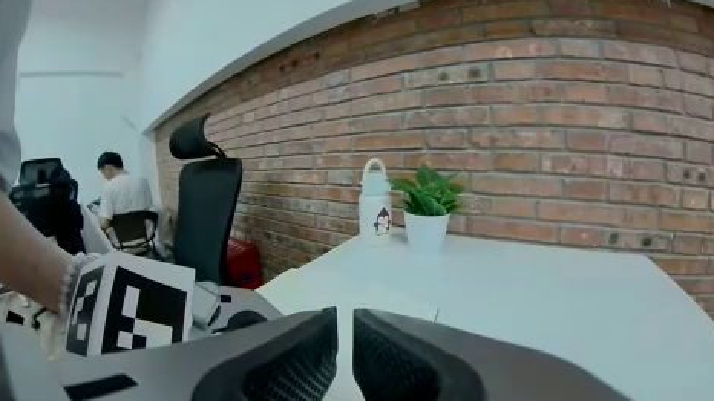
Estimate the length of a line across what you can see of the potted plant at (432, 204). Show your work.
Real size ≈ 18.2 cm
Edge pixels: (421, 166), (443, 241)
Size in pixels = √((443 - 421)² + (241 - 166)²) = 78 px
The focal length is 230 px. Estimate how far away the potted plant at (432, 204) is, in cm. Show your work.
Distance from the camera = focal length · real size / size in pixels = 230 · 18.2 / 78 = 53.7 cm
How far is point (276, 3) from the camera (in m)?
0.722
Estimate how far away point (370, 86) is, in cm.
72.7
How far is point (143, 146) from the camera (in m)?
2.226
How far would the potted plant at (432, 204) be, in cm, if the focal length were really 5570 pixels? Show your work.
Distance from the camera = focal length · real size / size in pixels = 5570 · 18.2 / 78 = 1299.7 cm
